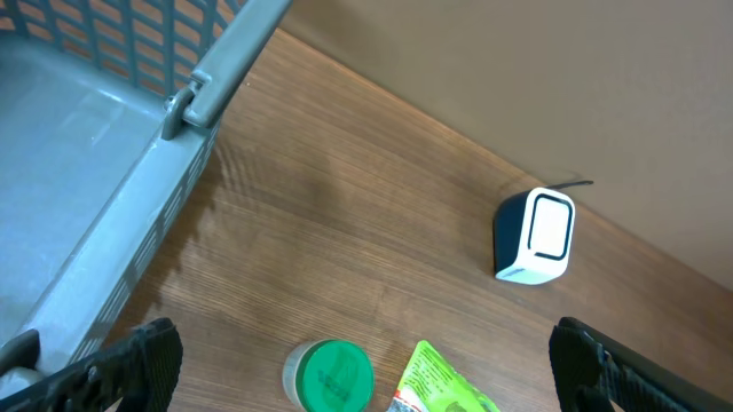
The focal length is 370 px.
[INFO] the packet near (433,389) up/down offset (gripper frame) (inches): down: 12
[INFO] the packet near (433,389) L-R distance from jaws (inches): right: 3
[INFO] the packet near (433,389) depth value (inches): 16
